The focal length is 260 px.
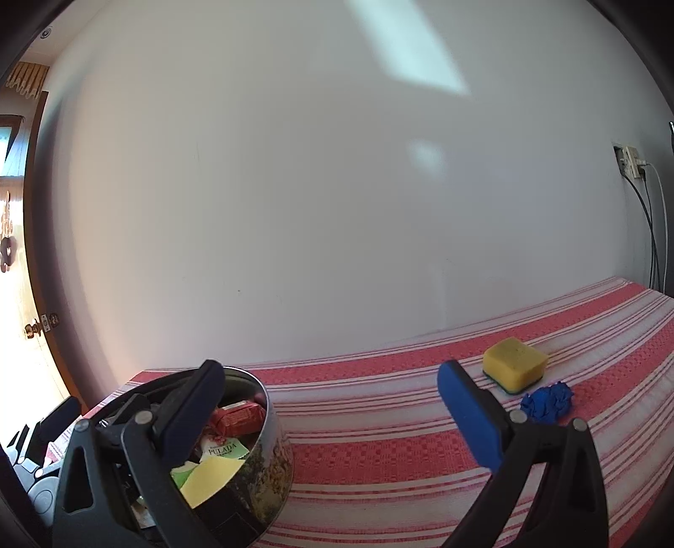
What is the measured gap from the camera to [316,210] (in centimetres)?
37.6

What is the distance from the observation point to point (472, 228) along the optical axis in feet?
1.130

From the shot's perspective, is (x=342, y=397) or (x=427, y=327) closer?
(x=342, y=397)

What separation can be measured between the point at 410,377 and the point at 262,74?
524mm

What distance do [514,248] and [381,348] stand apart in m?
0.274

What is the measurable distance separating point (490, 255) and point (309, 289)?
0.296 metres

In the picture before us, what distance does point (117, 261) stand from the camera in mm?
476

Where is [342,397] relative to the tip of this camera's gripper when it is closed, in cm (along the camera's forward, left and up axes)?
(15.7, -1.6, -9.1)

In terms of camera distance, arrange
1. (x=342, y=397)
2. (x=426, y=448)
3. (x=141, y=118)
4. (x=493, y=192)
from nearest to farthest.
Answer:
(x=426, y=448) < (x=342, y=397) < (x=493, y=192) < (x=141, y=118)

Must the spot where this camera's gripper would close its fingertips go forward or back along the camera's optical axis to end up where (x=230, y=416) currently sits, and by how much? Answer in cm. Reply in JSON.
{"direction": "forward", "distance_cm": 9.1}

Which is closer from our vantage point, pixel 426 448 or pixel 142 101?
pixel 426 448

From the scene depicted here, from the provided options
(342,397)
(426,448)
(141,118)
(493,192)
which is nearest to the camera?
(426,448)

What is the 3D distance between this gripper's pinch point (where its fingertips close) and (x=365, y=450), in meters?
0.126

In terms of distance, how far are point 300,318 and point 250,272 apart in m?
0.113

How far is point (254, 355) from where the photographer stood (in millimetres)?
457

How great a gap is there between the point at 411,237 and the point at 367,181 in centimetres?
10.4

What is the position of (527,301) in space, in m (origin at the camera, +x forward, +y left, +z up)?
(0.352, -0.344, -0.022)

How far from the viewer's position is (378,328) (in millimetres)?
406

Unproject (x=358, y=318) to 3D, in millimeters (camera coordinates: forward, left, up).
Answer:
(407, -48, -48)

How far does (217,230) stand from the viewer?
0.409 meters

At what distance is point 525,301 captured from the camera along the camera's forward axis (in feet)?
1.157

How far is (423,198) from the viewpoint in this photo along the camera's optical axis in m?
0.347

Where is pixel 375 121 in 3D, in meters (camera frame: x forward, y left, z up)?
(0.327, -0.071, 0.251)

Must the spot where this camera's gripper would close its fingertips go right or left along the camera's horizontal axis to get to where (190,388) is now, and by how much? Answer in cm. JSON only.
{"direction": "left", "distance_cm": 5.0}

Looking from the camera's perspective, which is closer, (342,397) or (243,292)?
(342,397)

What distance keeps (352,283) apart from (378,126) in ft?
0.805

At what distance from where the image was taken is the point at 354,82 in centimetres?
31.4
